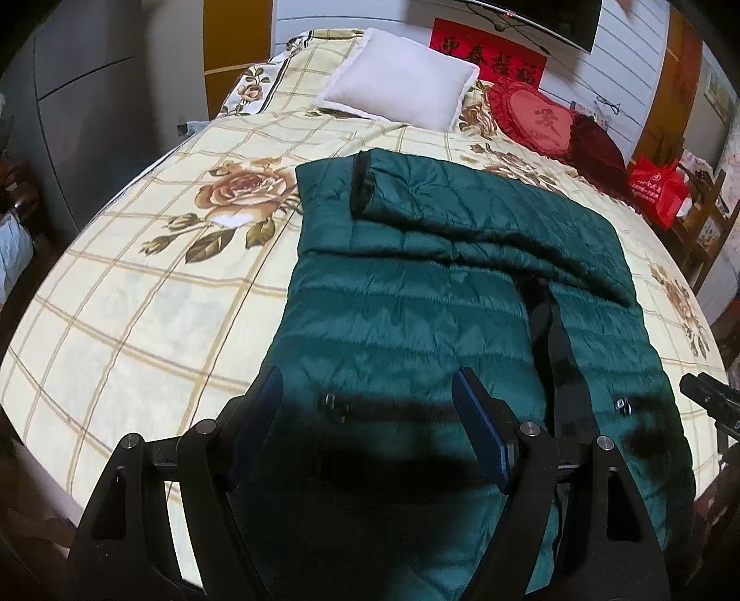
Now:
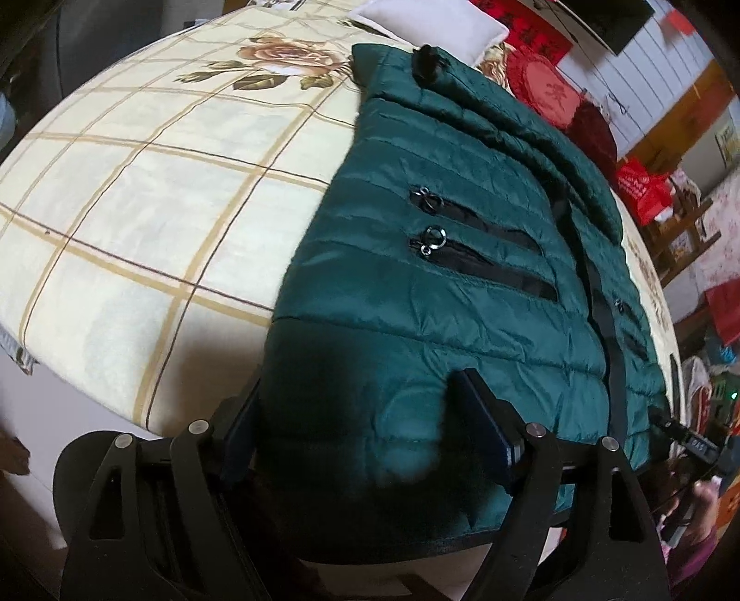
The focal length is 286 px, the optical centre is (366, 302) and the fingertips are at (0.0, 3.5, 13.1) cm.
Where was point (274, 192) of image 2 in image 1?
[214, 404]
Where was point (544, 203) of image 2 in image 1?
[516, 322]
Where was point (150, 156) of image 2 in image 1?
[124, 360]
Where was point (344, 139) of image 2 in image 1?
[274, 321]
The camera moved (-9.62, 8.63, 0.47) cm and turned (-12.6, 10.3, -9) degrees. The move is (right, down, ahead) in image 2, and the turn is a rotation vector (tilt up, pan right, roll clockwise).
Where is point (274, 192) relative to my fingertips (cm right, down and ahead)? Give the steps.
Match in image 1: (214, 404)
Lens distortion: too large to triangulate
Depth ≈ 16.5 cm
Right of the camera ≈ -5.8 cm
Down from the camera ≈ -7.0 cm
Offset = (right, down, depth) − fingertips = (-5.8, -7.0, 16.5) − (0.0, 3.5, 13.1) = (-5.8, -10.5, 3.4) cm
Between the fingers? no
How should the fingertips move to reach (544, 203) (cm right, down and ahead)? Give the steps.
Match in image 1: (516, 322)
Lens distortion: too large to triangulate
Depth ≈ 23.9 cm
Right of the camera ≈ 18.3 cm
Down from the camera ≈ -10.2 cm
Offset = (right, down, depth) − fingertips = (18.3, -10.2, 23.9) − (0.0, 3.5, 13.1) = (18.3, -13.7, 10.8) cm
Between the fingers? no
